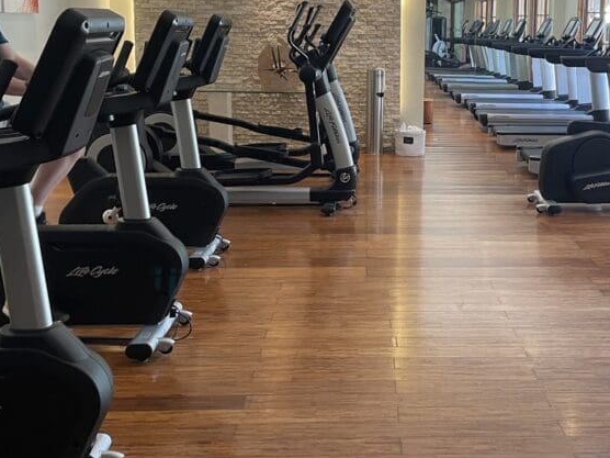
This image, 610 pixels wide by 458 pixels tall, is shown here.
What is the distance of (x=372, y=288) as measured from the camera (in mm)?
3930

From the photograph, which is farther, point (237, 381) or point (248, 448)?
point (237, 381)

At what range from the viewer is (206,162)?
5816 mm

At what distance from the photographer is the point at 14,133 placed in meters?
1.93

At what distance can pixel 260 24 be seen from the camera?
7927 mm

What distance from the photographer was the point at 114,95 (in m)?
2.89

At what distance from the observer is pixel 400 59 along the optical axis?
26.5 feet

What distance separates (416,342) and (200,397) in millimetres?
904

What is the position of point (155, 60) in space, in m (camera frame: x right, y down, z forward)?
(-0.54, -0.62, 2.98)

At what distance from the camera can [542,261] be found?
14.1 ft

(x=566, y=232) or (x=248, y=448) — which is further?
(x=566, y=232)

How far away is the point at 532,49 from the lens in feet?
29.0

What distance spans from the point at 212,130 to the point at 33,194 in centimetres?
299

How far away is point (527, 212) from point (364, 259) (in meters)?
1.59

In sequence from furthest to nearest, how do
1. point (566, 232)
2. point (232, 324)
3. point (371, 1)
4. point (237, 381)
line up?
1. point (371, 1)
2. point (566, 232)
3. point (232, 324)
4. point (237, 381)

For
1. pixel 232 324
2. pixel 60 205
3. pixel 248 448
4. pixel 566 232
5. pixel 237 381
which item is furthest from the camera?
pixel 60 205

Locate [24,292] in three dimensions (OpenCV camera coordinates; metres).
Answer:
(-0.67, 0.15, 2.05)

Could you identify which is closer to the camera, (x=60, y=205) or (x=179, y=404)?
(x=179, y=404)

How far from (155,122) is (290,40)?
110cm

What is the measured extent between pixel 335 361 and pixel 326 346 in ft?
0.49

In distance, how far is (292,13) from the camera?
7880 millimetres

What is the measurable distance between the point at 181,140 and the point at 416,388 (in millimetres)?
1935

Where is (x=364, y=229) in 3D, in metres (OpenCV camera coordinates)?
(0.38, 0.00, 5.06)
